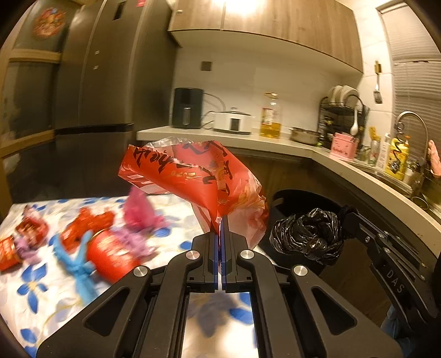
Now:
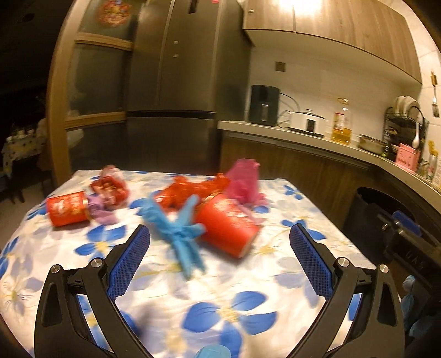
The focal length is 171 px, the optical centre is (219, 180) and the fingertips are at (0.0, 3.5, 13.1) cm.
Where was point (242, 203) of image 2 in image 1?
[139, 230]
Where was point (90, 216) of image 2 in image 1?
[20, 259]
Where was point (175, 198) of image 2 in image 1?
[77, 234]
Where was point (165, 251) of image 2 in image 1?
[74, 286]
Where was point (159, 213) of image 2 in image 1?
[62, 253]
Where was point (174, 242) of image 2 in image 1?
[75, 279]
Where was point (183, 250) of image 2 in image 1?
[81, 286]
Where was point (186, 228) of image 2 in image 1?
[81, 266]
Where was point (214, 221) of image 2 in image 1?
[99, 260]
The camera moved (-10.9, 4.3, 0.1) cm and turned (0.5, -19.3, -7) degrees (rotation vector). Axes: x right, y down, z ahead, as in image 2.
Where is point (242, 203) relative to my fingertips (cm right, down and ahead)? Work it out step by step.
Match in image 1: (139, 230)
Lens distortion: too large to triangulate
Estimated depth ≈ 35.1 cm
Right of the camera ≈ 4.9 cm
Down from the camera ≈ 4.8 cm
From the fingertips = (right, down, depth) - fingertips = (4.9, 4.8, 35.1) - (0.0, 3.5, 13.1) = (4.9, 1.3, 22.0) cm
Between the fingers? no
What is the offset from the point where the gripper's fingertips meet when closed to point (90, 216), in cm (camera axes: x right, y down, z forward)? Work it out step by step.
Match in image 1: (20, 259)
Lens distortion: too large to triangulate
Estimated depth ≈ 24.2 cm
Right of the camera ≈ -23.6 cm
Down from the camera ≈ 6.7 cm
From the fingertips = (right, down, depth) - fingertips = (-23.6, 6.7, 24.2) - (0.0, 3.5, 13.1) = (-23.6, 3.2, 11.1) cm
Between the fingers? no
